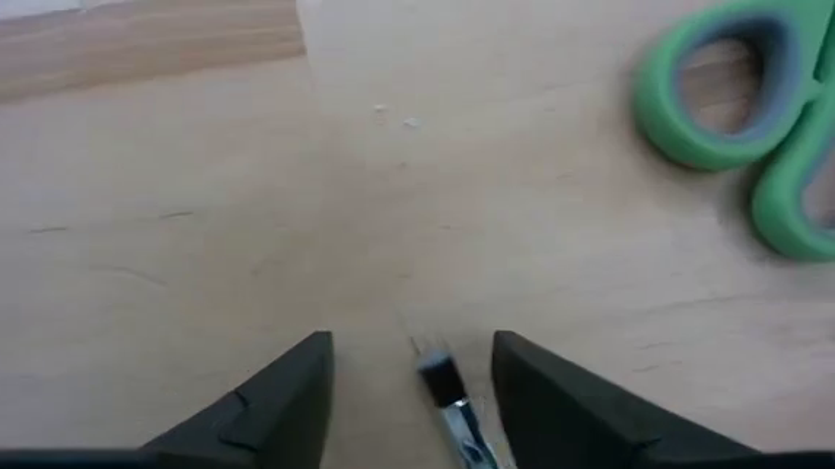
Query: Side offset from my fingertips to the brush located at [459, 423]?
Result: right 1.0 cm
